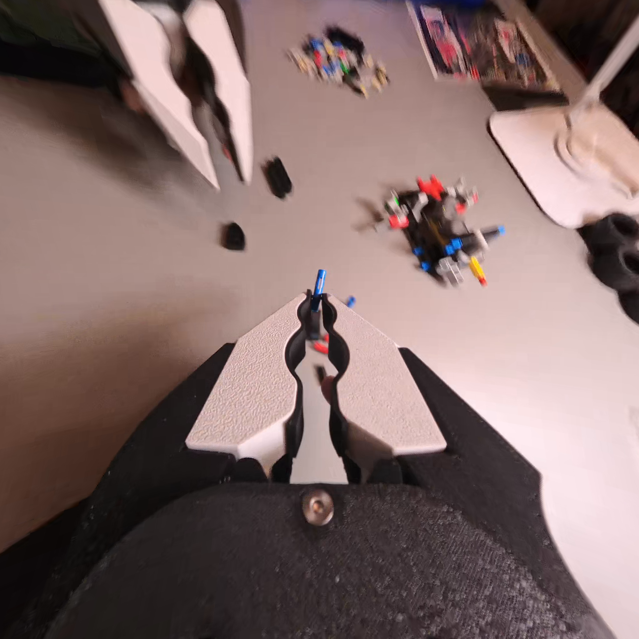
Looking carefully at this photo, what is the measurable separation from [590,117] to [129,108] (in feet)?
1.85

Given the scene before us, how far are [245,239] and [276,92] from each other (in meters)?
0.20

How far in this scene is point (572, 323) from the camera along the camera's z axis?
0.828ft

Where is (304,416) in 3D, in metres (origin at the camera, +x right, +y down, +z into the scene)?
(-0.010, 0.068, 0.190)

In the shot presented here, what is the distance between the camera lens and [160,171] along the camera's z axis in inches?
9.43

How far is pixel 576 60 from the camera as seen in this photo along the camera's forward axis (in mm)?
1700

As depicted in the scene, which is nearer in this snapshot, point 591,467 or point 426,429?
point 426,429

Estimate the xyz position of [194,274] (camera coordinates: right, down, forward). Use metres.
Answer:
(-0.099, -0.036, 0.213)

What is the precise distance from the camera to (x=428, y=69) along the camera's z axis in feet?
1.17

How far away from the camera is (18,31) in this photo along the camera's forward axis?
23.6 centimetres

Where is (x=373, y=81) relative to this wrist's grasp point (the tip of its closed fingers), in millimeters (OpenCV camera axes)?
(66, -273, 171)

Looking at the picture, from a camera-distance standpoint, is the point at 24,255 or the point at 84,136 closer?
the point at 24,255

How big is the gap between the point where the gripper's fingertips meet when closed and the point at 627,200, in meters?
0.42

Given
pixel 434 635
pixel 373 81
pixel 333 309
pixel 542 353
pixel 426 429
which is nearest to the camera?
pixel 434 635

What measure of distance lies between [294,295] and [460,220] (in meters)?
0.16

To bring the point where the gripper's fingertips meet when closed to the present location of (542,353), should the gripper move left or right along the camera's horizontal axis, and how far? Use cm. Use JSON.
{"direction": "right", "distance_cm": 19.7}

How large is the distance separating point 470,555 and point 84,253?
27.5 cm

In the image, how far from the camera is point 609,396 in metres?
0.23

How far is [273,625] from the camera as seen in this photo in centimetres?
3.7

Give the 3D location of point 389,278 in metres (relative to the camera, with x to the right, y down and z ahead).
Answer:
(0.063, -0.037, 0.239)

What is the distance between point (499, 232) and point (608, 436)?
18.9 centimetres

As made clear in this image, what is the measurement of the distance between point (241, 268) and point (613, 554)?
1.124ft

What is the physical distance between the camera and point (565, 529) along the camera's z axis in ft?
0.62

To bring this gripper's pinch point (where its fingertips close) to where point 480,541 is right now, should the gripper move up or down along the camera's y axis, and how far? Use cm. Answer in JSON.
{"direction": "down", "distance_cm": 5.2}

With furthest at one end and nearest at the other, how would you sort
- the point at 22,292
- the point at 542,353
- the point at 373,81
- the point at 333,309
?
the point at 373,81
the point at 542,353
the point at 22,292
the point at 333,309

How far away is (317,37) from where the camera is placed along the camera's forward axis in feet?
1.12

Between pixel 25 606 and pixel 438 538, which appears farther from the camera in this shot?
pixel 25 606
